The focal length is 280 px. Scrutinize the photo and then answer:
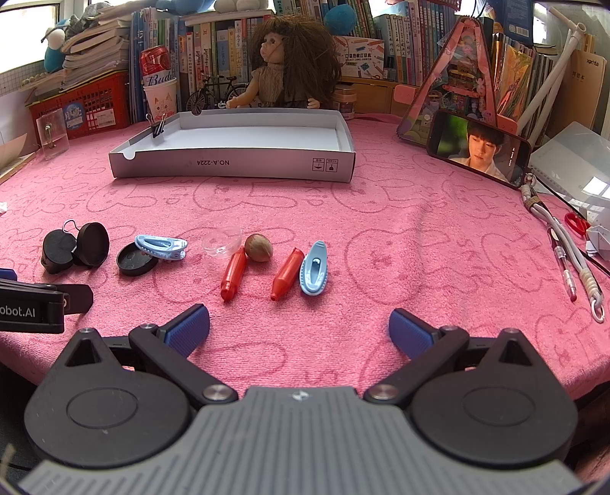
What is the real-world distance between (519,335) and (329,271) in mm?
133

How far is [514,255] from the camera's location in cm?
21.0

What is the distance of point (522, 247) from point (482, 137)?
0.214 metres

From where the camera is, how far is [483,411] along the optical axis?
0.043m

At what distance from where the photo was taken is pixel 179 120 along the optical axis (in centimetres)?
46.3

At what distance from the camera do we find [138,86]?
1.732 feet

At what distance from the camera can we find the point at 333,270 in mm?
192

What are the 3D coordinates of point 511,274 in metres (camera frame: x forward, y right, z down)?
(0.189, 0.175, 0.027)

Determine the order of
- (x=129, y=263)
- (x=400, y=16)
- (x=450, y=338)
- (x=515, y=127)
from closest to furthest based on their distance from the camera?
(x=450, y=338), (x=129, y=263), (x=515, y=127), (x=400, y=16)

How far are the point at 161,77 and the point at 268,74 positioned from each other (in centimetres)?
23.0

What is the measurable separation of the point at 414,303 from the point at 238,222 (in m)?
0.152

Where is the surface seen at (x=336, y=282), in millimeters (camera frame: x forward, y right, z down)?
(183, 23, 26)

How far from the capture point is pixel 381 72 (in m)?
0.531

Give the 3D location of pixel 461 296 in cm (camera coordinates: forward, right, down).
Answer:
(17.2, 11.1, 3.7)

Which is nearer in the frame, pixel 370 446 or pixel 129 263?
pixel 370 446

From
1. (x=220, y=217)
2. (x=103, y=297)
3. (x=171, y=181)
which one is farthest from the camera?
(x=171, y=181)

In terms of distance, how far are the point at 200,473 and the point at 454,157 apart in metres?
0.459

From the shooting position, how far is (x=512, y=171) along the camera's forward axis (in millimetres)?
330

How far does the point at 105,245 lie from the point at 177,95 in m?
0.543

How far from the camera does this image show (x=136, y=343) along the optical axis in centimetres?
7.3

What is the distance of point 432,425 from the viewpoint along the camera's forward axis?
0.043 m

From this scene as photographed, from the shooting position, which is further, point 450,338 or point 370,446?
point 450,338

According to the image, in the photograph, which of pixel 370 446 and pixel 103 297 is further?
pixel 103 297
